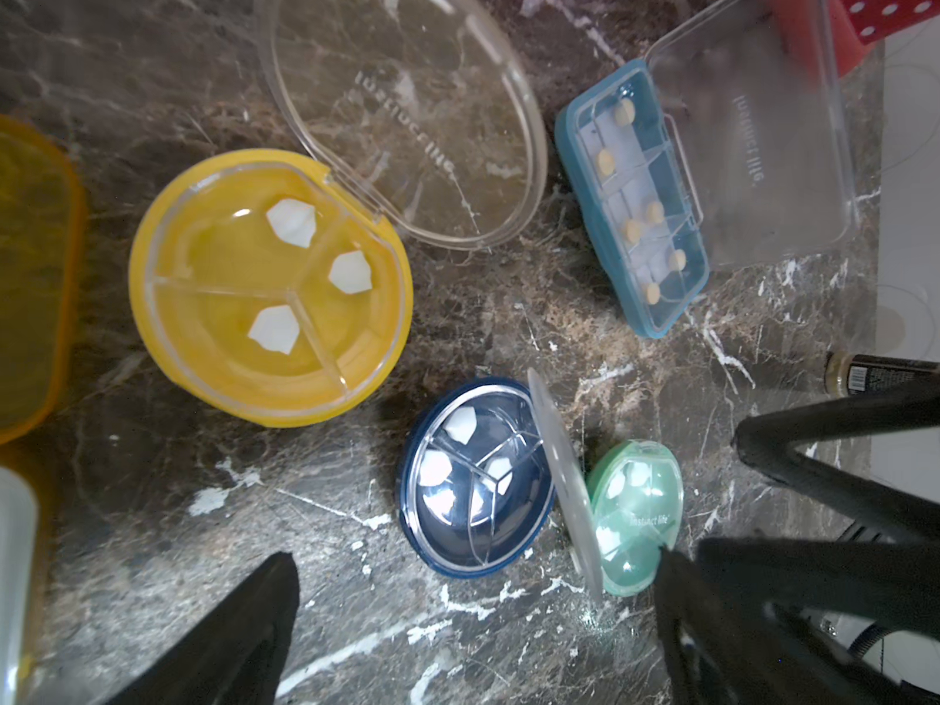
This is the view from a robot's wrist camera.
Are you pointing at the blue rectangular pillbox seen at <631, 214> closely enough that the miss is under 42 millimetres? (Y/N) N
Is the green round pillbox seen at <634, 512> leftwards compared to the claw? (Y/N) N
Which way is the yellow round pillbox seen at <269, 288> from the gripper, left or right? left
What forward distance along the gripper's pointing direction separates the fingertips from the yellow round pillbox seen at <269, 288>? Answer in mm. 56 millimetres
How far apart are the fingertips and the navy round pillbox seen at <472, 476>? Answer in mm. 68 millimetres
How far in the gripper's pointing direction does the blue rectangular pillbox seen at <631, 214> lie beyond the fingertips? Answer in mm. 149 millimetres
How far in front of the end effector tip, along its axis, is the green round pillbox seen at <634, 512>? Answer in mm. 91 millimetres
